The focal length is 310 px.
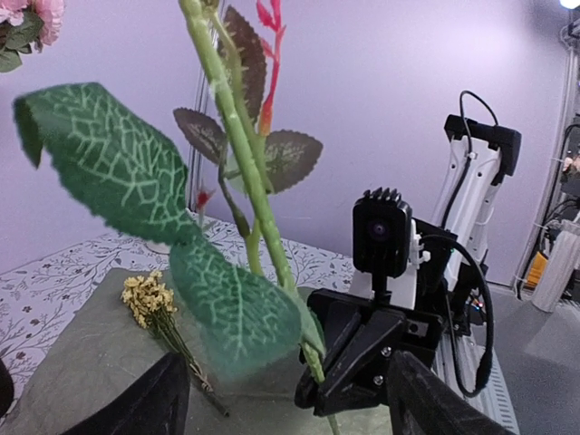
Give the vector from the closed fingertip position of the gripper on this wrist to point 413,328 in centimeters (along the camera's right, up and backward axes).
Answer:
(8.6, -2.6, -9.5)

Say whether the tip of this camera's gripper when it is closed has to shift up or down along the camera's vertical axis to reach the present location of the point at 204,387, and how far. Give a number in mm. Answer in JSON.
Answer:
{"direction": "down", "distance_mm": 155}

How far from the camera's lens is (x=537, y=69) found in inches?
22.01

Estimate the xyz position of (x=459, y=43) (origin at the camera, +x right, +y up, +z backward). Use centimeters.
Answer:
(43.7, 43.2, -62.1)

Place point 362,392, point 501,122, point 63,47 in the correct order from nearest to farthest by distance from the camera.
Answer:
point 362,392
point 63,47
point 501,122

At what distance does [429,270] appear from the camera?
0.249m

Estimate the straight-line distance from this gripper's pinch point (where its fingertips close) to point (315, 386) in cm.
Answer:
5.5

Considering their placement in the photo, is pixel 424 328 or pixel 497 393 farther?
pixel 497 393

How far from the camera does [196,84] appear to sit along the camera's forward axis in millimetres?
855

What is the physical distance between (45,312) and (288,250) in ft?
1.834

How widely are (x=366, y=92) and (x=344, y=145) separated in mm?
152

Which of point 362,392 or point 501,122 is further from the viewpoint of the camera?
point 501,122

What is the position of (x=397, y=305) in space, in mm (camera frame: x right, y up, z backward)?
(78, -65, -203)

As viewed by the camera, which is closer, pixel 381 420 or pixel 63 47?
pixel 381 420

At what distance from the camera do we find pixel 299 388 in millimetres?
135

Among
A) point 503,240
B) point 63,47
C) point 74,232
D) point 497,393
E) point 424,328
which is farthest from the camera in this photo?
point 503,240

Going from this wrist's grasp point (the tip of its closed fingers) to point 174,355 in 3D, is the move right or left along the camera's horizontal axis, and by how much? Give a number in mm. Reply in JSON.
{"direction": "left", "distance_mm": 36}

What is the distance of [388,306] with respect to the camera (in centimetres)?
20.0

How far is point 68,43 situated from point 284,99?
56.7cm

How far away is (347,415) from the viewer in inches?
12.19

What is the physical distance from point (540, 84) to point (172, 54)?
3.231 feet

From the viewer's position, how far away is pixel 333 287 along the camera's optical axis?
24.45 inches

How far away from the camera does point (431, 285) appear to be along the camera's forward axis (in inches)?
9.85

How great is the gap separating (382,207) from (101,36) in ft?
2.173

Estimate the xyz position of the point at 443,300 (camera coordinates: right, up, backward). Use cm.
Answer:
(16.8, -9.3, -29.5)

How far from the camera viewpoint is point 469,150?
0.315m

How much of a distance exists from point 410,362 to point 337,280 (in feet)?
1.930
